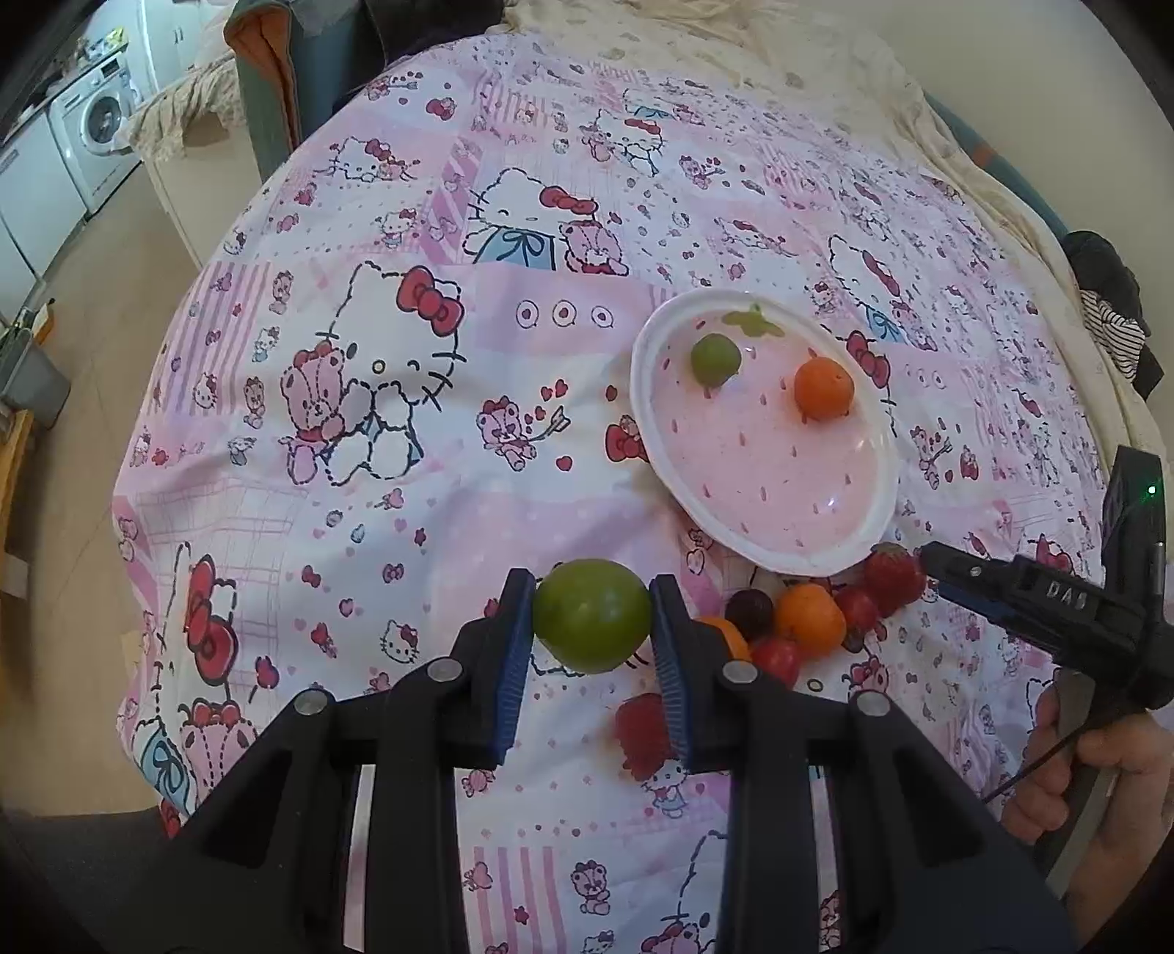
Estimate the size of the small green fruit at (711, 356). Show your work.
Actual size ≈ 3.0 cm
Endpoints: (698, 341), (729, 378)
Size in the image = √((729 − 698)² + (378 − 341)²) = 48 px
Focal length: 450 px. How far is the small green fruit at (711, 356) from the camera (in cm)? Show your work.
Depth = focal length × actual size / size in the image = 450 × 3.0 / 48 = 28.1 cm
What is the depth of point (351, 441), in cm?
20.8
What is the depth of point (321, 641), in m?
0.151
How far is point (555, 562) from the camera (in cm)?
19.6
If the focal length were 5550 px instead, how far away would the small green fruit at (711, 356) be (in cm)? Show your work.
Depth = focal length × actual size / size in the image = 5550 × 3.0 / 48 = 346.9 cm
